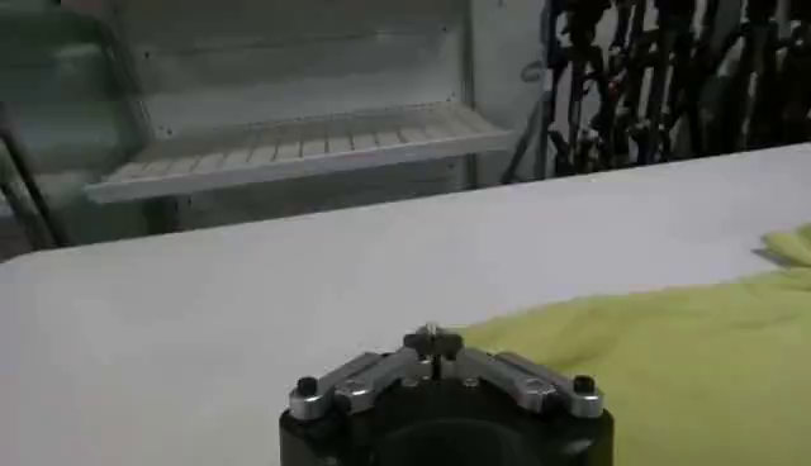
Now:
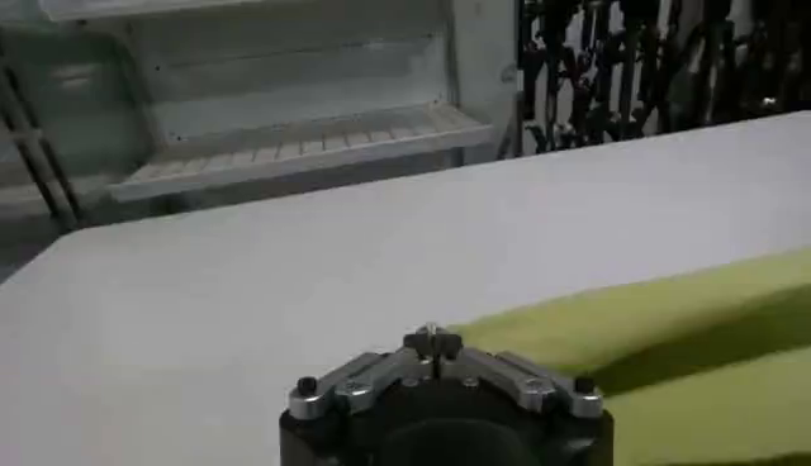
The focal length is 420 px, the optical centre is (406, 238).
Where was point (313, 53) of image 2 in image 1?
[318, 44]
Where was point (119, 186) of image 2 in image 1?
[97, 187]
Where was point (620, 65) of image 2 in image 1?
[651, 68]
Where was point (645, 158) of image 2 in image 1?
[710, 184]
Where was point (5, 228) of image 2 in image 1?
out of view
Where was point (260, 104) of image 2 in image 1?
[258, 98]
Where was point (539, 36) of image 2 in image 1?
[565, 32]
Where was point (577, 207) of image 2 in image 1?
[639, 249]
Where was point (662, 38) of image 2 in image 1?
[696, 39]
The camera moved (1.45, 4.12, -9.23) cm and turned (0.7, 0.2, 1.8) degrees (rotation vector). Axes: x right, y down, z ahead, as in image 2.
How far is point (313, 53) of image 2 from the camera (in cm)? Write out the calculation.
In image 1: (318, 44)
Lens distortion: small
Without the rotation = (318, 44) rotated by (-0.7, -0.2, -1.8) degrees = (311, 53)
Disparity in x = 311 - 313 = -2 px, too small to triangulate
Depth by eye ≈ 120.7 cm
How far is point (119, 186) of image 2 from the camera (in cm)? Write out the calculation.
In image 1: (97, 187)
Lens distortion: small
Without the rotation = (97, 187) rotated by (-0.7, -0.2, -1.8) degrees = (94, 202)
Disparity in x = 94 - 119 = -25 px
Pixels from centre = 94 - 406 = -312 px
Depth = (focal length × move right - pixels from centre × move ahead) / disparity = (420 × 1.45 - (-312) × (-9.23)) / (-25) = (609 - 2879.76) / (-25) = -2270.76 / (-25) = 90.8 cm
